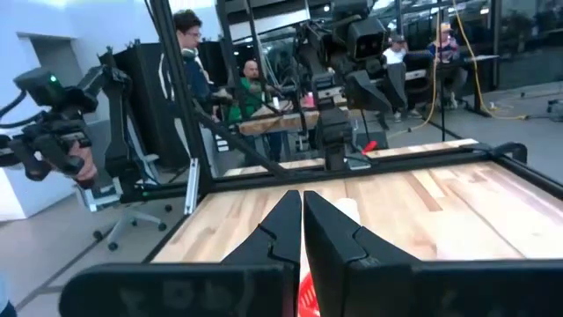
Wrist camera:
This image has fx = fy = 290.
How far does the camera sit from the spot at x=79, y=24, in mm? 4004 mm.
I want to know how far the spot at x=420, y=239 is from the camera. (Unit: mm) 454 mm.
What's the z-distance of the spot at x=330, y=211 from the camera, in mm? 86 mm or so.
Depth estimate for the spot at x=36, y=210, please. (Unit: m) Roughly 3.369 m from the viewpoint.
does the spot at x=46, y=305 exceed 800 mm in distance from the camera yes
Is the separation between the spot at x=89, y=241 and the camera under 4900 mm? yes
